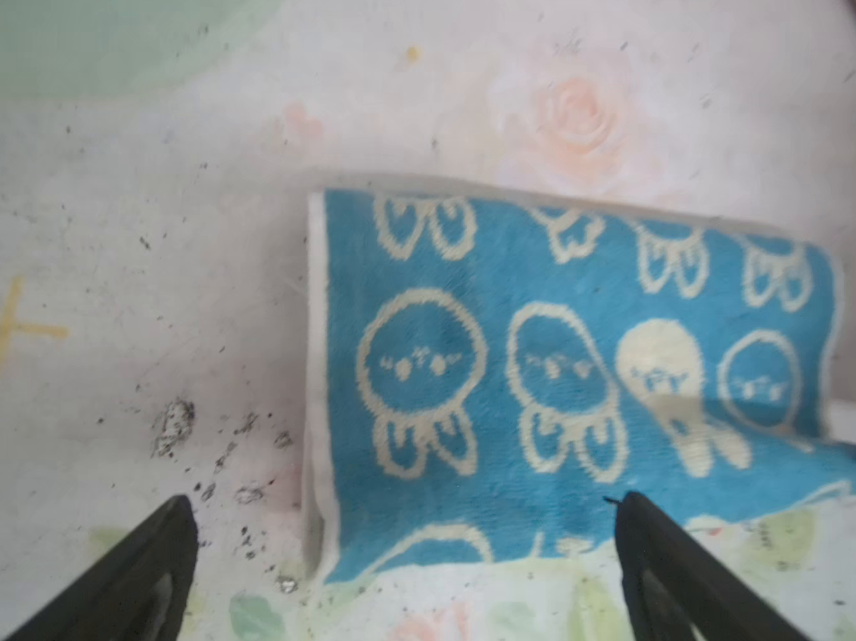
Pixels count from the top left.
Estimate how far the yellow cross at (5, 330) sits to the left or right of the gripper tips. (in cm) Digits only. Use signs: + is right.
-12.7
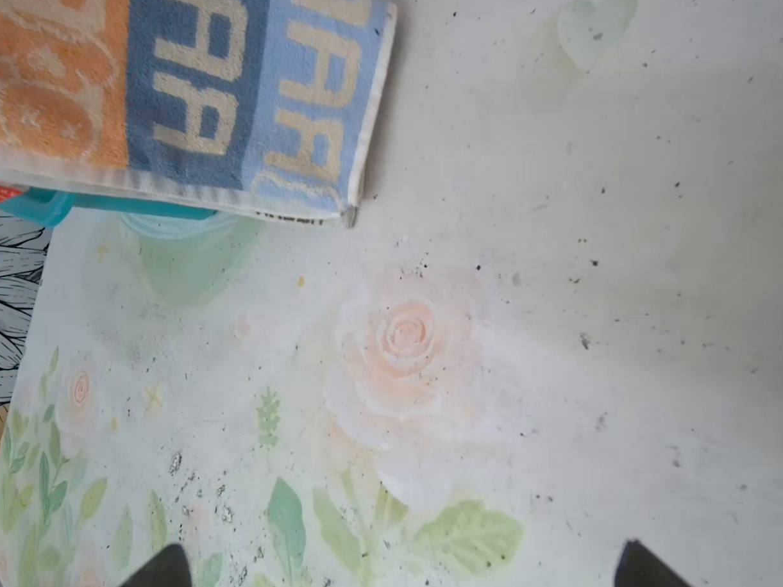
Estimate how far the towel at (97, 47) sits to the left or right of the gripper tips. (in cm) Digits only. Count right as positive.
-13.9
